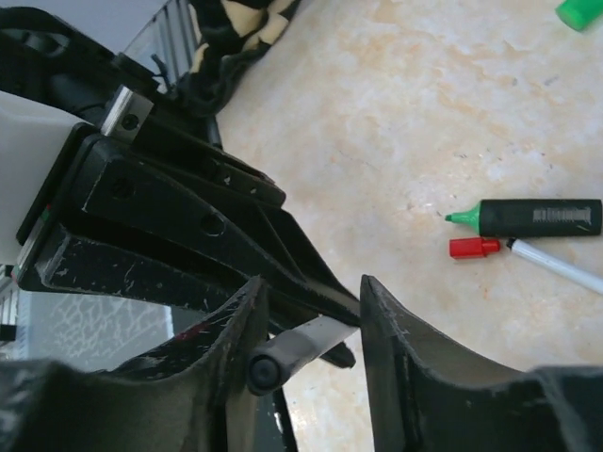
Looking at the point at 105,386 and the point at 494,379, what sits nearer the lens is the point at 105,386.
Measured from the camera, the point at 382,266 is 33.5 cm away.
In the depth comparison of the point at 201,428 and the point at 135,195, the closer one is the point at 201,428.
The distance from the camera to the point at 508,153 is 29.5 cm.
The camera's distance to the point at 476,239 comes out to 28.2 cm.
